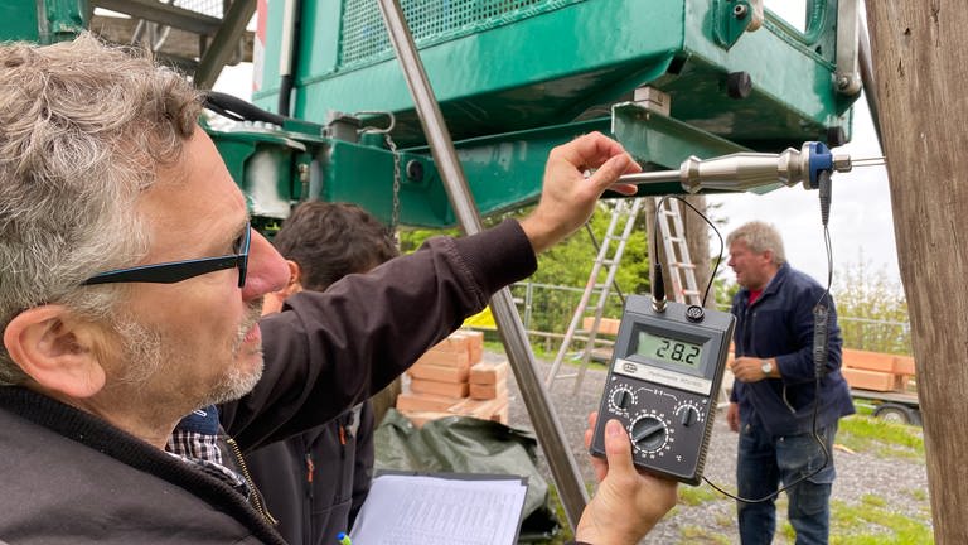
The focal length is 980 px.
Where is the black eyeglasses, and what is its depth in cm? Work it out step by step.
Pixel: (180, 268)
Edge pixels: (81, 284), (247, 256)
Size in the image = sqrt((247 - 81)^2 + (284 - 256)^2) = 168 px
Actual size ≈ 13.0 cm
Depth = focal length * actual size / size in the image = 980 * 13.0 / 168 = 75.8 cm
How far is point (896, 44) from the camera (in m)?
0.877
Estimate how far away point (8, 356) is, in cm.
72.6
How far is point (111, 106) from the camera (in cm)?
73.8
